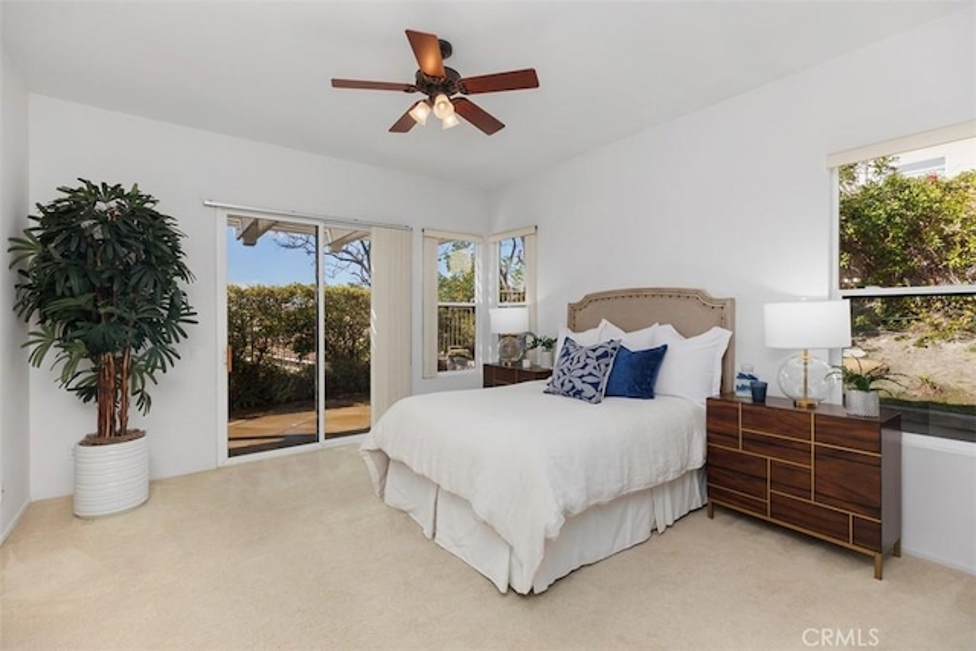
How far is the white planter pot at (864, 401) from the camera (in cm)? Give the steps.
Opposite edges: (845, 403), (880, 403)
Actual span ≈ 18.0 cm
Apparent span = 880 - 845 = 35 px
Focal length ≈ 460 px
Distance from the camera = focal length · actual span / apparent span = 460 · 18.0 / 35 = 236.6 cm
